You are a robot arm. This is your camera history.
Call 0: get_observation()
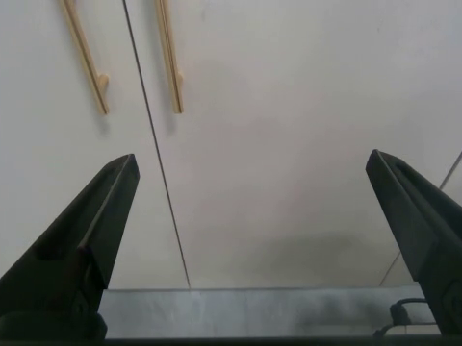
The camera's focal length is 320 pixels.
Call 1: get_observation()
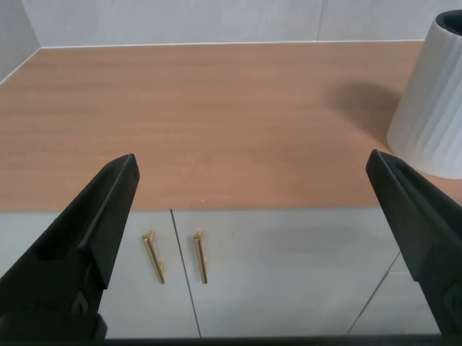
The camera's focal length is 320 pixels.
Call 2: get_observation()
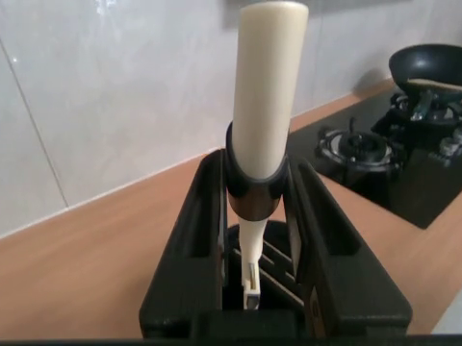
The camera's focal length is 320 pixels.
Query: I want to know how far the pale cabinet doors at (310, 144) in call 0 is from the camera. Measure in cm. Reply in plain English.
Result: The camera depth at the pale cabinet doors at (310, 144) in call 0 is 39cm.
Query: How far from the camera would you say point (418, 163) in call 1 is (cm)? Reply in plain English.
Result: Point (418, 163) in call 1 is at a depth of 48cm.
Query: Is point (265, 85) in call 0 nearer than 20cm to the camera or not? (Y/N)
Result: N.
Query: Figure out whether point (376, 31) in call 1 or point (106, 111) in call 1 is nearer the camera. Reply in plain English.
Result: Of the two, point (106, 111) in call 1 and point (376, 31) in call 1, the one nearest the camera is point (106, 111) in call 1.
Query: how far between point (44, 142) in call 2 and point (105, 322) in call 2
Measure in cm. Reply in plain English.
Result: The actual distance between point (44, 142) in call 2 and point (105, 322) in call 2 is close to 35cm.
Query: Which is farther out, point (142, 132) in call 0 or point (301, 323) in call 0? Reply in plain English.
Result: Measured from the camera, the farther of point (142, 132) in call 0 and point (301, 323) in call 0 is point (301, 323) in call 0.
